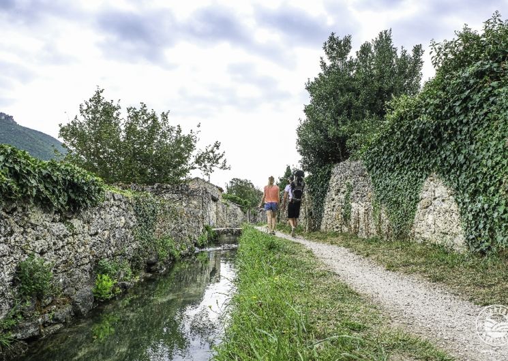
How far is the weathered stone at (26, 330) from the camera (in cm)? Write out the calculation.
Opposite edges: (14, 336), (42, 327)
Physical size: about 40.9 cm
Apparent size = sqrt((42 - 14)^2 + (336 - 327)^2) = 29 px
Focal length: about 320 px
Depth = focal length * physical size / apparent size = 320 * 40.9 / 29 = 451.3 cm
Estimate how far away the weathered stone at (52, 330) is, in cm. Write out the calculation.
Opposite edges: (42, 333), (63, 324)
Physical size: about 34.4 cm
Apparent size = sqrt((63 - 42)^2 + (333 - 324)^2) = 23 px
Depth = focal length * physical size / apparent size = 320 * 34.4 / 23 = 478.6 cm
